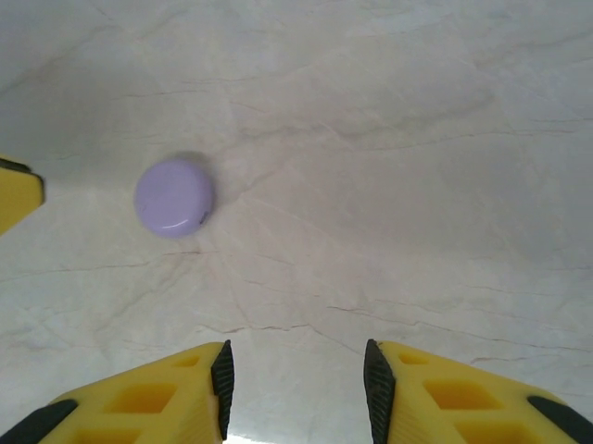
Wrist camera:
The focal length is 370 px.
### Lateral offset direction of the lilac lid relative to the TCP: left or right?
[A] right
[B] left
B

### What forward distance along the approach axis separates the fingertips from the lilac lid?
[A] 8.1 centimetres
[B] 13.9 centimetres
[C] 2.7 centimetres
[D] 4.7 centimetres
B

